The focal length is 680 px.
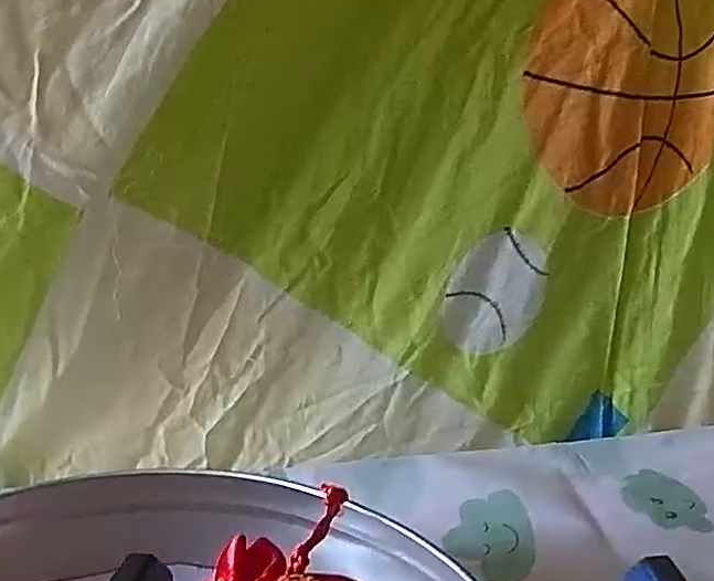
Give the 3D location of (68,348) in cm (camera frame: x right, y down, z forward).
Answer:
(-16.4, 2.9, 36.2)

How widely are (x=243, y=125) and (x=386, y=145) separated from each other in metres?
0.075

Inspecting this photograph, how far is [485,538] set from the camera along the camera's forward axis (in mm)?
304

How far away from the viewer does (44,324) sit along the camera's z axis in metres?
0.353

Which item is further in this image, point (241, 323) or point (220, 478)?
point (241, 323)

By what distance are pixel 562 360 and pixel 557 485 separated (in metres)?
0.076

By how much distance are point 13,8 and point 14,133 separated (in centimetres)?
6.6

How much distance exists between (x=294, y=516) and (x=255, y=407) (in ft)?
0.491

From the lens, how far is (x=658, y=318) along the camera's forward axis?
14.69 inches

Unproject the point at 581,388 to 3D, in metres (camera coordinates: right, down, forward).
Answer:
(0.133, 0.056, 0.385)

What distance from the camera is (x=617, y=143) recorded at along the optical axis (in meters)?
0.347

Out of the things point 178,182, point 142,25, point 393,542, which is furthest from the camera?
point 178,182

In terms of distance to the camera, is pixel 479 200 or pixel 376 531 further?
pixel 479 200

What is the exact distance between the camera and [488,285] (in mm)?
367

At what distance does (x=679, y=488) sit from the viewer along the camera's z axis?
32.4 centimetres

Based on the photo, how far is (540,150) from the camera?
0.349 m

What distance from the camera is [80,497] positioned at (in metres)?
0.257

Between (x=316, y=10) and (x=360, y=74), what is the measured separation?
4.1 centimetres

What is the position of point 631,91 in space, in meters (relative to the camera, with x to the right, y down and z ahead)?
(0.147, -0.113, 0.339)

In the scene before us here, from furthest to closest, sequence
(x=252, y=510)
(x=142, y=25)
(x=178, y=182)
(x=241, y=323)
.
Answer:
(x=241, y=323), (x=178, y=182), (x=142, y=25), (x=252, y=510)

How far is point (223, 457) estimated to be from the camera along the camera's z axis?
392 mm

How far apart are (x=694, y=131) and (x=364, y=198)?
0.191 metres

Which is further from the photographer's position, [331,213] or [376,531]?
[331,213]
